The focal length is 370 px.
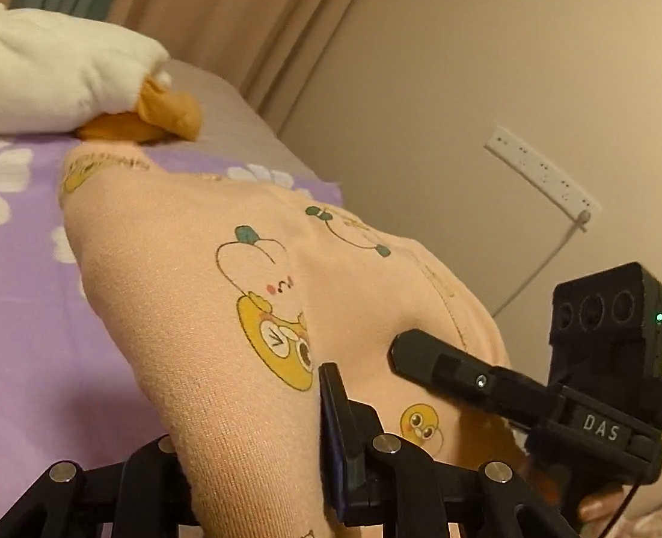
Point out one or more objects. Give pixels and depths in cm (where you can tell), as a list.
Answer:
- small peach garment (190, 288)
- white plush duck (21, 77): 33.2 cm

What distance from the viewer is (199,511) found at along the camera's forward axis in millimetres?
57

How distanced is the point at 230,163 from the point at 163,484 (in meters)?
0.689

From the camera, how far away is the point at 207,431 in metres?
0.062

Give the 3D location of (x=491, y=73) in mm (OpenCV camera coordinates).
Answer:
(544, -635, 1017)

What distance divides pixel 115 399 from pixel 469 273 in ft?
3.382

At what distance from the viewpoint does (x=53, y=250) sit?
37.3 centimetres

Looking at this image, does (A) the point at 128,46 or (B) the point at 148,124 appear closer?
(A) the point at 128,46

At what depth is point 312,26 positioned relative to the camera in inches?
53.38

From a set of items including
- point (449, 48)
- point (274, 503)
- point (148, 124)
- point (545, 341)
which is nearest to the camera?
point (274, 503)

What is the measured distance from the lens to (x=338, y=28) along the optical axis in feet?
4.735

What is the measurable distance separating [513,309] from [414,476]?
3.523 ft

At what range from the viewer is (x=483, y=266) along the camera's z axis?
1069mm

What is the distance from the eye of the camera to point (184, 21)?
1.042 metres

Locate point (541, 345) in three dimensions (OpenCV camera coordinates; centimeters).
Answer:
(61.6, 21.1, 93.8)

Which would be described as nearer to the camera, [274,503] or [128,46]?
[274,503]

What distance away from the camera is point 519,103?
965 mm

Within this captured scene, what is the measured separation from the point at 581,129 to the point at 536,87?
0.194 meters
